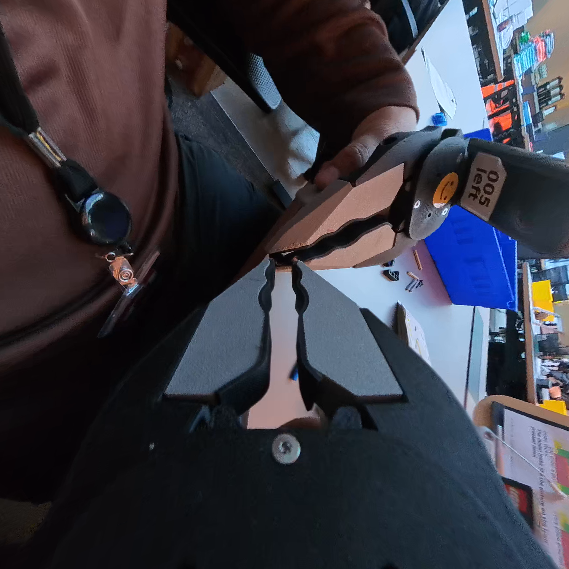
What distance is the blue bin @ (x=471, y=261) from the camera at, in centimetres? 43.5 cm
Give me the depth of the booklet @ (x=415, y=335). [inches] 14.1 in
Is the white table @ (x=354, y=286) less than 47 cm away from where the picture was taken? Yes
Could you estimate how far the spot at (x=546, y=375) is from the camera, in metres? 1.561 m
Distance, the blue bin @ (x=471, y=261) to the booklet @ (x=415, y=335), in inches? 8.0 in
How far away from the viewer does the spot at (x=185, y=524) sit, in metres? 0.040 m
